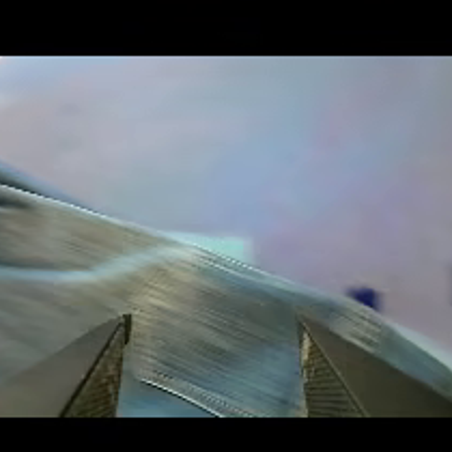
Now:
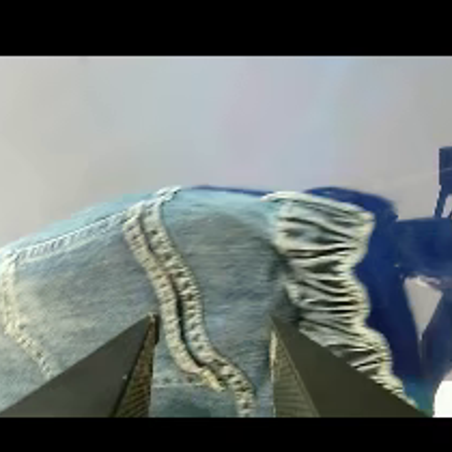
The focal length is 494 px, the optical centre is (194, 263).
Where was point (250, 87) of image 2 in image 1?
[370, 81]
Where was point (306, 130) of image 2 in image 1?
[412, 122]
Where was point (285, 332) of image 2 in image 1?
on the gripper
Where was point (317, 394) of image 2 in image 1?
on the gripper
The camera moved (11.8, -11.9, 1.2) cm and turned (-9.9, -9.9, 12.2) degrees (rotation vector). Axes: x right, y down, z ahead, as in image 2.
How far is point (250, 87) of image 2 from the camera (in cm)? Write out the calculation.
In image 1: (370, 81)
Lens distortion: small
Corrected for the turn = (370, 81) rotated by (9.9, 9.9, -12.2) degrees = (434, -94)
Parallax in x = 434 - 250 = 184 px
Pixels from centre = 434 - 194 = 240 px
Depth = (focal length · move right - pixels from centre · move ahead) / parallax = (494 · 11.8 - 240 · 1.2) / 184 = (5829.2 - 288) / 184 = 5541.2 / 184 = 30.1 cm
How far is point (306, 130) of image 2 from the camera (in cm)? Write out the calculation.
In image 1: (412, 122)
Lens distortion: small
Corrected for the turn = (412, 122) rotated by (9.9, 9.9, -12.2) degrees = (494, -58)
Parallax in x = 494 - 306 = 188 px
Pixels from centre = 494 - 194 = 300 px
Depth = (focal length · move right - pixels from centre · move ahead) / parallax = (494 · 11.8 - 300 · 1.2) / 188 = (5829.2 - 360) / 188 = 5469.2 / 188 = 29.1 cm
